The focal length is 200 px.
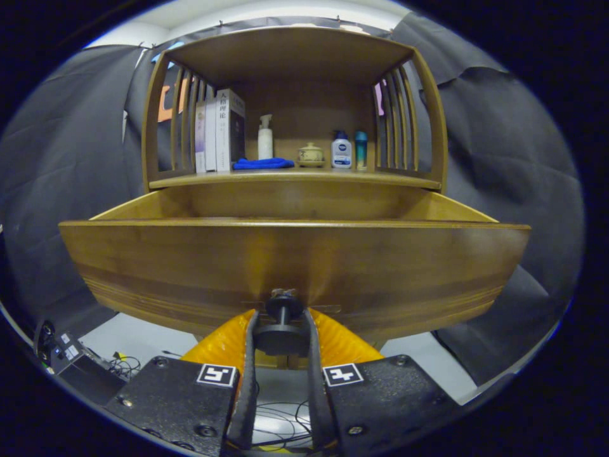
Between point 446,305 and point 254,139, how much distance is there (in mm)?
640

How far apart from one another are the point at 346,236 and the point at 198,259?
0.101 meters

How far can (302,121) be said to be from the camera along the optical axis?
21.35 inches

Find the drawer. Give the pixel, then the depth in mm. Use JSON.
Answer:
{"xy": [292, 266], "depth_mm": 132}

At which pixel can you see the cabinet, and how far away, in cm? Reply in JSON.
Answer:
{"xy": [295, 101], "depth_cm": 51.4}

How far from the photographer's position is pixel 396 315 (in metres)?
0.156

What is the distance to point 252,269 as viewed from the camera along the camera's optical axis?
0.131 metres

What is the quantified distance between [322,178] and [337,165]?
1.075 ft

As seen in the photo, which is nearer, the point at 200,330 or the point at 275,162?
the point at 200,330

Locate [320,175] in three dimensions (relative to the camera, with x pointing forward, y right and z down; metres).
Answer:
(0.277, 0.023, -0.085)

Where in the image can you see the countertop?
[295, 179]

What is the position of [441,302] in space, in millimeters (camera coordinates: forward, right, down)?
(158, 141, 84)

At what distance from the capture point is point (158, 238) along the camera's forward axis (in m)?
0.119

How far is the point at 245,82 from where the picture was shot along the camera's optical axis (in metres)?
0.470

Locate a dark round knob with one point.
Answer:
[282,320]

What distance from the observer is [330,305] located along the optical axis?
14.6 centimetres

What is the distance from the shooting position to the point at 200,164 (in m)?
0.431

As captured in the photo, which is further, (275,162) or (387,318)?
(275,162)

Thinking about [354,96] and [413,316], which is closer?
[413,316]

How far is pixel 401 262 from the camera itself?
0.451 feet

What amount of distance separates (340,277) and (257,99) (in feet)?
2.110
